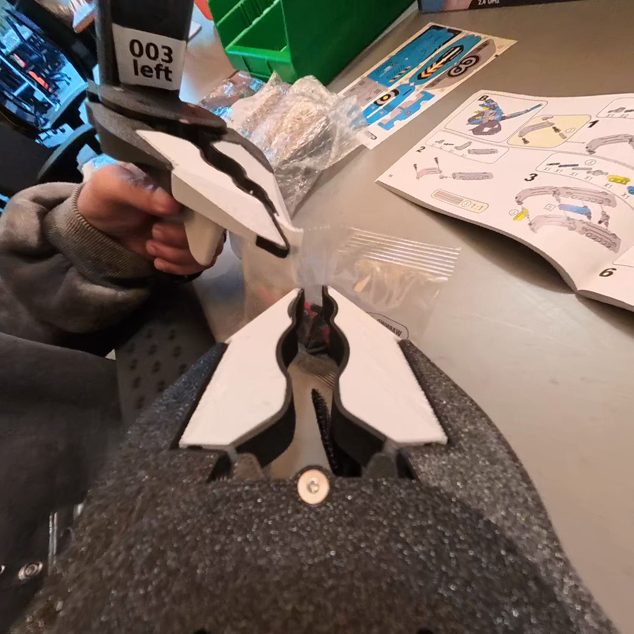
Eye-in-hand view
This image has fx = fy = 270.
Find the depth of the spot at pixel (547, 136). 192 millimetres.
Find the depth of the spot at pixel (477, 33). 286 millimetres.
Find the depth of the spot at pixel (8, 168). 817 millimetres.
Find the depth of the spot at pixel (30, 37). 3486 millimetres.
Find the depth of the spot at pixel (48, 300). 239 millimetres.
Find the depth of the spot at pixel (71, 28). 1921 millimetres.
